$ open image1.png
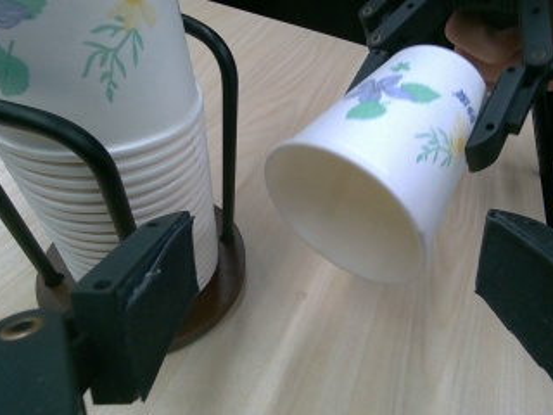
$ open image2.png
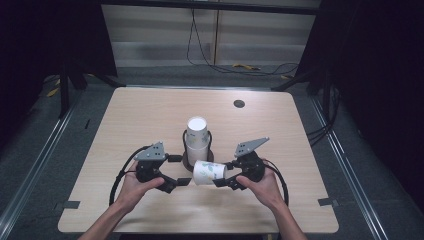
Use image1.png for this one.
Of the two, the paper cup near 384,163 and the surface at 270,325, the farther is the surface at 270,325.
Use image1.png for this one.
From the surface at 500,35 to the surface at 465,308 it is 6.1 inches.
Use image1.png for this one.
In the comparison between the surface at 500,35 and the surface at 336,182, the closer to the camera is the surface at 336,182.
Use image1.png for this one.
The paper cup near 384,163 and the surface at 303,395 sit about 4.9 inches from each other.
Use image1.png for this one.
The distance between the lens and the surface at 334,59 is 17.8 inches.
